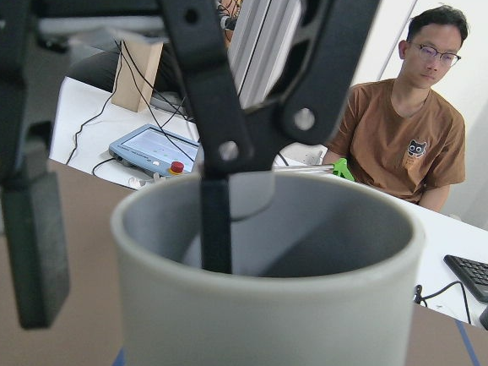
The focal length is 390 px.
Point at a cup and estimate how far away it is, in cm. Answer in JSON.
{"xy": [316, 293], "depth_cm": 8.2}
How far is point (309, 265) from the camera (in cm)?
15.7
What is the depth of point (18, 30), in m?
0.090
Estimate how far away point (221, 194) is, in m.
0.106
